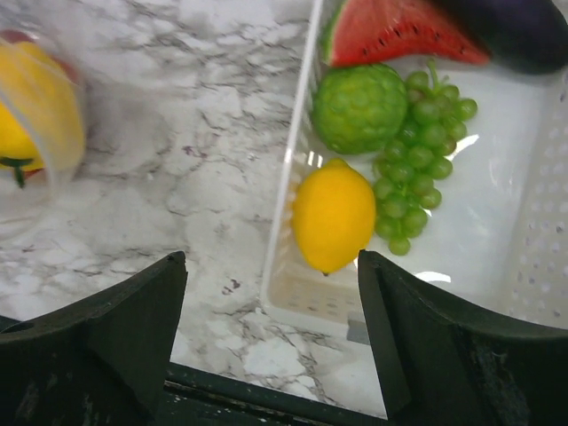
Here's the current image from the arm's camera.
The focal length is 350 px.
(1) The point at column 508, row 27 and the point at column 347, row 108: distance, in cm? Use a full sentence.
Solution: Measured in 3D, the distance from the point at column 508, row 27 to the point at column 347, row 108 is 12.7 centimetres.
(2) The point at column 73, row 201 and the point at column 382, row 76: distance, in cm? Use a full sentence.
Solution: Measured in 3D, the distance from the point at column 73, row 201 to the point at column 382, row 76 is 31.3 centimetres.
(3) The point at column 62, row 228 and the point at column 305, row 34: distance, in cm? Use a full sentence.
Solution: Measured in 3D, the distance from the point at column 62, row 228 to the point at column 305, row 34 is 30.6 centimetres.
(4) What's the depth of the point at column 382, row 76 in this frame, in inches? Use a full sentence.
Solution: The range from the camera to the point at column 382, row 76 is 9.7 inches.
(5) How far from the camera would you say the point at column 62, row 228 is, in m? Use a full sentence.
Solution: The point at column 62, row 228 is at a depth of 0.350 metres.
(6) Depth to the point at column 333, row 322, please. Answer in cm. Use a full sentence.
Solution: The point at column 333, row 322 has a depth from the camera of 24.0 centimetres.
